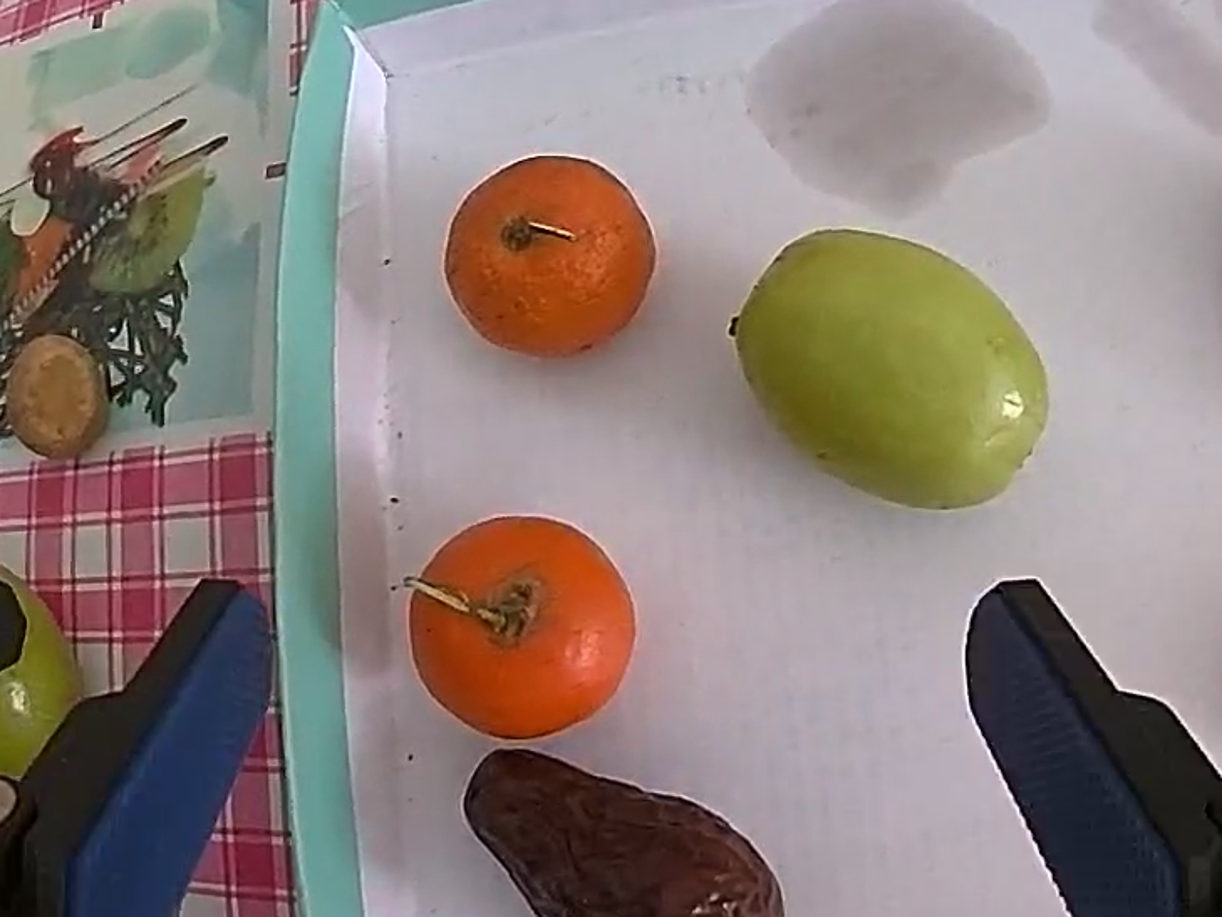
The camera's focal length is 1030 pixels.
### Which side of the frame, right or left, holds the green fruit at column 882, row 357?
Right.

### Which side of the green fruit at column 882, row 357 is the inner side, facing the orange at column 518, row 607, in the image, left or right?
Left.

